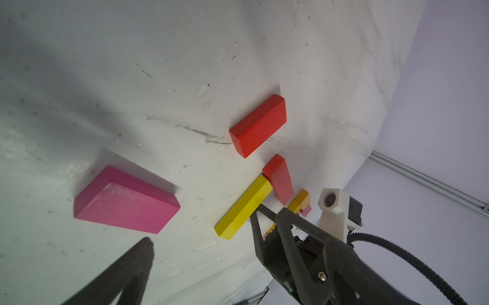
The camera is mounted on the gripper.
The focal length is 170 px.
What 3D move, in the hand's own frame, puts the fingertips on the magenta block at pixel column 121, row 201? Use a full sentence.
I can touch the magenta block at pixel column 121, row 201 with my fingertips by moving 7.5 cm to the left, 1.3 cm up and 2.0 cm forward.
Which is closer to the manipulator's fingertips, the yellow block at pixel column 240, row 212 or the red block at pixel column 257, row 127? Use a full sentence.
Weighing the yellow block at pixel column 240, row 212 against the red block at pixel column 257, row 127, the one closer to the hand is the red block.
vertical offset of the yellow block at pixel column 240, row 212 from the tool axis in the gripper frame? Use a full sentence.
The TCP, moving up or down in the gripper frame to center on the yellow block at pixel column 240, row 212, needs to go 7.3 cm down.
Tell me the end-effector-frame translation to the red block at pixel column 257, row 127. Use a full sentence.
In the gripper's own frame, the offset from the fingertips to the red block at pixel column 257, row 127 is 1.5 cm to the right, 3.4 cm up and 8.7 cm forward.
